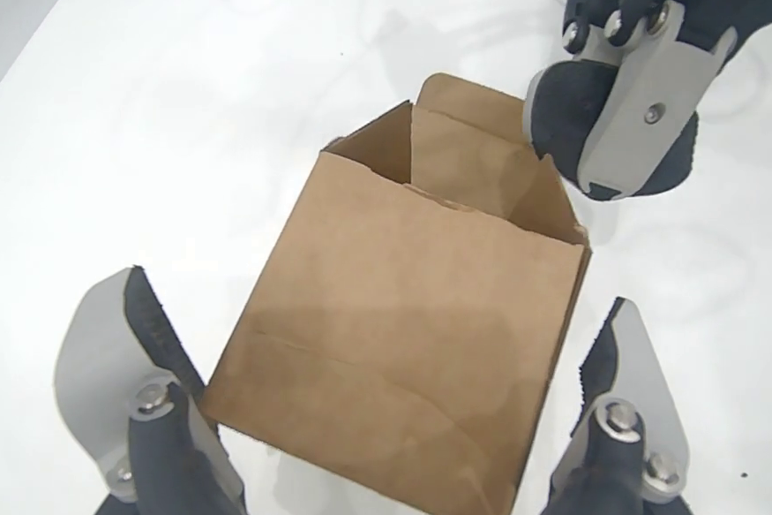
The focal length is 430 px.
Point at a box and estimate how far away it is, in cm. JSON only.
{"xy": [391, 351], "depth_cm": 9.8}
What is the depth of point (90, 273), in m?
0.19
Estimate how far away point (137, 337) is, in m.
0.09
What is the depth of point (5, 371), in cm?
18.0
